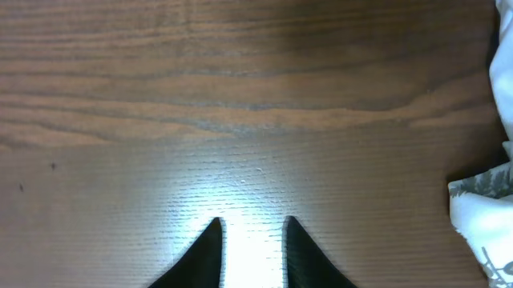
fingertip distance (the cloth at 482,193) (centimeters) = 19.5
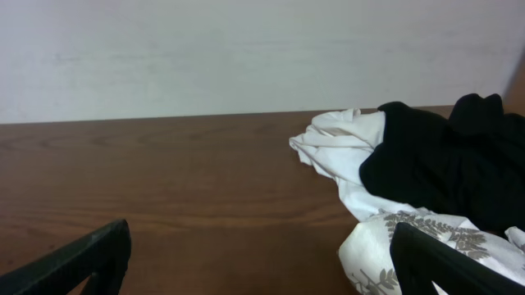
fingertip distance (the cloth at 340,139) (centimeters) = 31.2
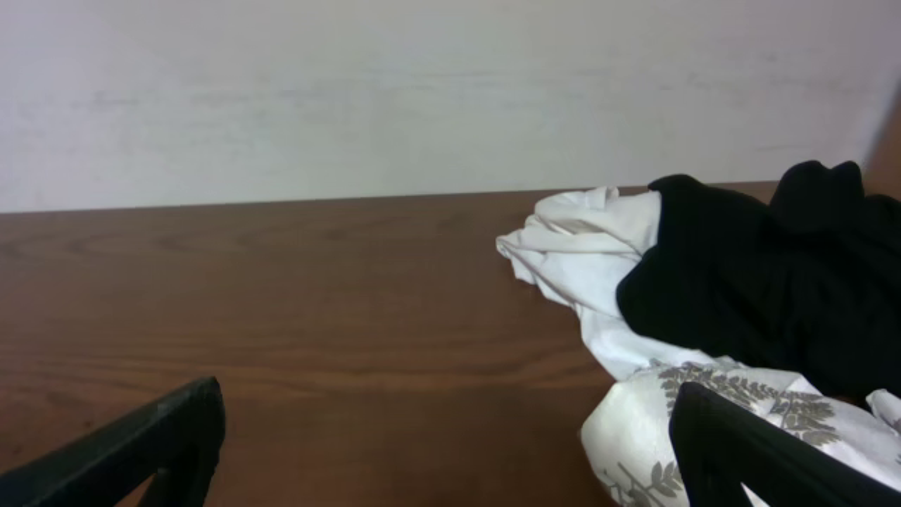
fingertip distance (the black garment at 765,282) (centimeters) = 32.0
